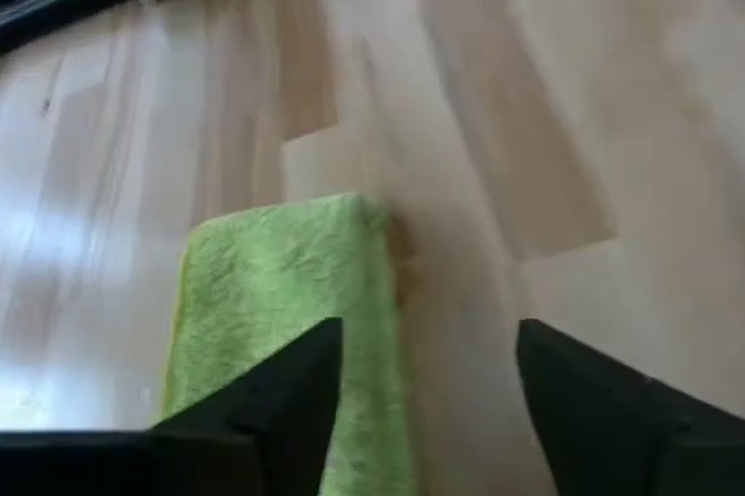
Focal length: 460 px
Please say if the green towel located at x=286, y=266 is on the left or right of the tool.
With respect to the fingers, the green towel located at x=286, y=266 is located on the left.
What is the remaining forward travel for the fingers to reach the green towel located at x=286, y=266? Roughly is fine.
Only counting the approach direction, the green towel located at x=286, y=266 is forward of the fingertip plane by 0.08 meters.
